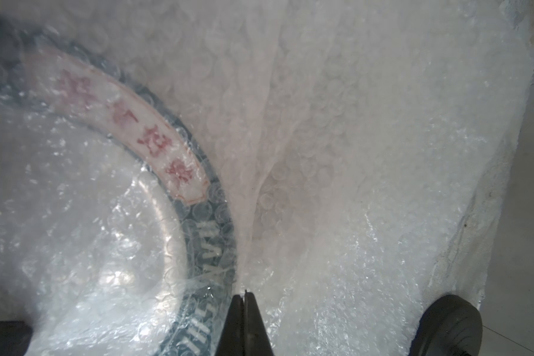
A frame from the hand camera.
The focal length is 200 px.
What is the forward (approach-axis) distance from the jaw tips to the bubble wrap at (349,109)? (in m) 0.088 meters.
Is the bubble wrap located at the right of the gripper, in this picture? Yes.
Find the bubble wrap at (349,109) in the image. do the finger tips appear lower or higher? Lower.
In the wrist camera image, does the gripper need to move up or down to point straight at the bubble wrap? Up.
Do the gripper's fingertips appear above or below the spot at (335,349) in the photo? Above.
